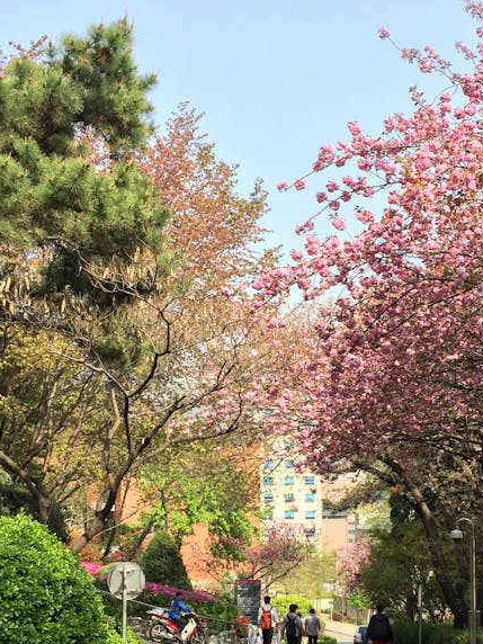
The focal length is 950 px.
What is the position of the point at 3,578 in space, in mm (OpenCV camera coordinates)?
(-1921, 2074, 7650)

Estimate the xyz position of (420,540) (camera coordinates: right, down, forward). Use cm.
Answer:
(578, 707, 2992)

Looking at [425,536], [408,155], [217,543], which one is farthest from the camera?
[217,543]

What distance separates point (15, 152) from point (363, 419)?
6268 mm

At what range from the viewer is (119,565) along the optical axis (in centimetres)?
1534

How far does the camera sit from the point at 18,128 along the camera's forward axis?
45.4 feet

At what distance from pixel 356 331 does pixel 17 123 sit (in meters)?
5.74

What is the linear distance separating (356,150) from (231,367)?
7.04 m

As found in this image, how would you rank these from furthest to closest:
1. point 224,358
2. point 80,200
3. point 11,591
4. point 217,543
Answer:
point 217,543 > point 224,358 > point 80,200 > point 11,591

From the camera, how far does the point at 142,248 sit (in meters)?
14.0

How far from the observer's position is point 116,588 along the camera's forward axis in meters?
15.3

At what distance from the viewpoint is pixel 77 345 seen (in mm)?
16080

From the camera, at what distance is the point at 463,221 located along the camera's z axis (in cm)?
951

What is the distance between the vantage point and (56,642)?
7.66 m

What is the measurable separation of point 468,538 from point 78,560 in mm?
16873

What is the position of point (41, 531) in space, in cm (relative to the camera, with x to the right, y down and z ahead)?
(-183, 192, 867)

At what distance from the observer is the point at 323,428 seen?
1610cm

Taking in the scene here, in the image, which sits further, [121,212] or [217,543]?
[217,543]

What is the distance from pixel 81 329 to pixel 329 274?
6.48 m

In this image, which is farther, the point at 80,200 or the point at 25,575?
the point at 80,200

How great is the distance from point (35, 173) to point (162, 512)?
23.3m

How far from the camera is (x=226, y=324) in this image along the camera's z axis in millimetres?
16466

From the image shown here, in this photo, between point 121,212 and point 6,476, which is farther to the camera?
point 6,476
